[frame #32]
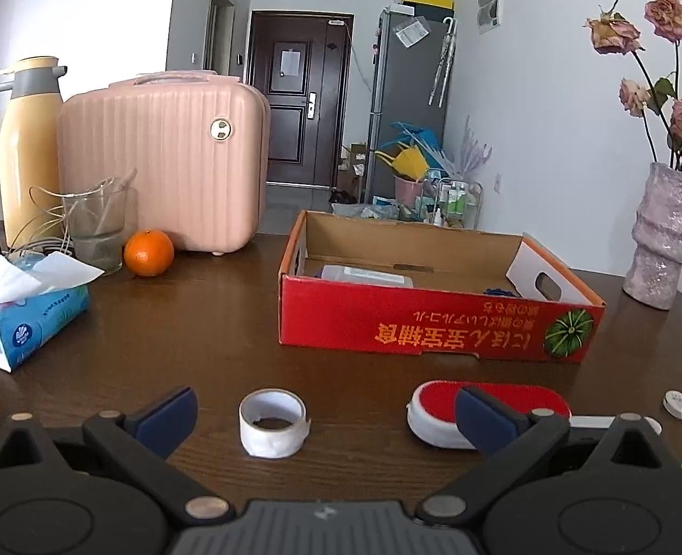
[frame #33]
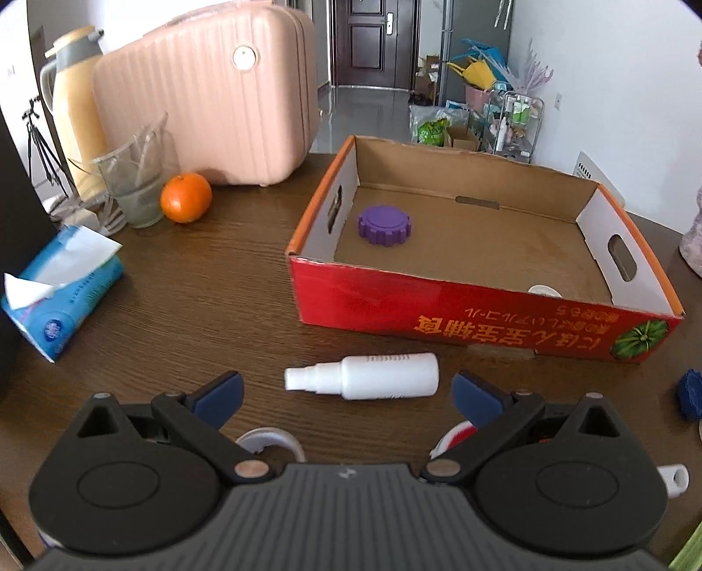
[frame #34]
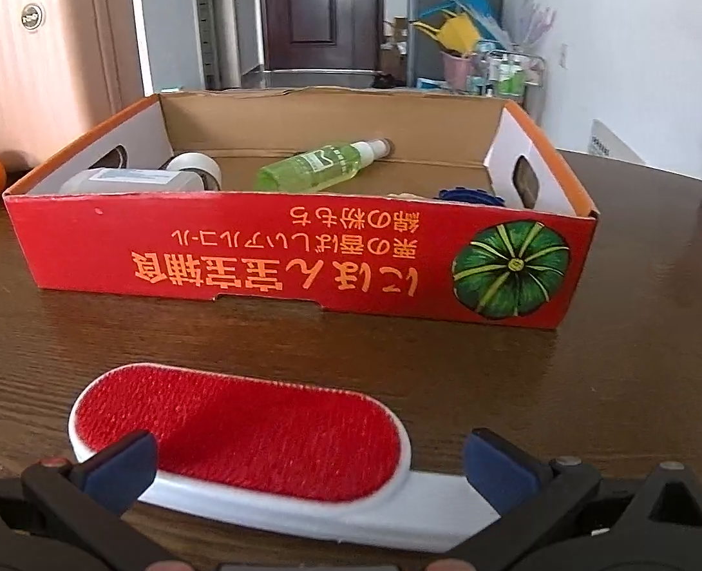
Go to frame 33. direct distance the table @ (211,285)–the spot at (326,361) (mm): 134
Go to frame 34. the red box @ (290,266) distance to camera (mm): 238
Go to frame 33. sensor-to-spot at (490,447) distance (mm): 66
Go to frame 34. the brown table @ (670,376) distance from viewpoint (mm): 219
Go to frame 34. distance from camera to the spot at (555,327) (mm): 245
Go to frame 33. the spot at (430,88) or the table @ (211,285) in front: table @ (211,285)
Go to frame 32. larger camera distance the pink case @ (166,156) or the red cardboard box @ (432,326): pink case
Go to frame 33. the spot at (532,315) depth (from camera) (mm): 195
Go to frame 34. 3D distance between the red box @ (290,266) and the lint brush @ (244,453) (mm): 109
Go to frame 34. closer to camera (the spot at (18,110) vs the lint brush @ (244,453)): lint brush @ (244,453)
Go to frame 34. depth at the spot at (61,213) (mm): 227
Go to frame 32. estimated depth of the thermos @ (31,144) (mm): 457
